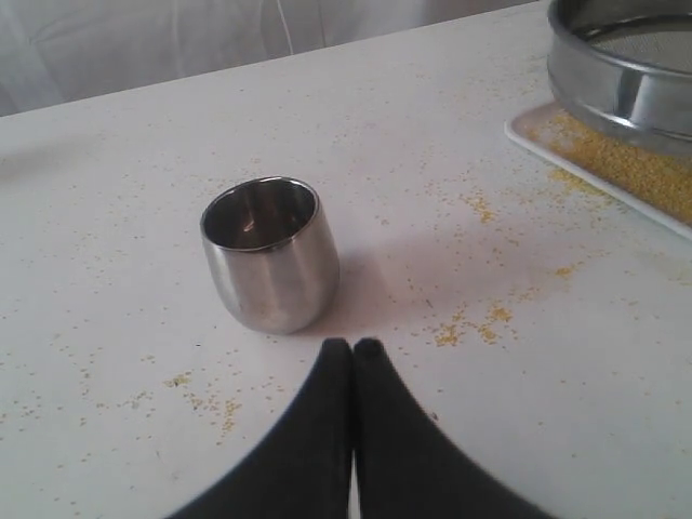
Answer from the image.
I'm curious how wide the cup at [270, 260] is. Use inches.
2.7 in

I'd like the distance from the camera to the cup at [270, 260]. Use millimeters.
271 mm

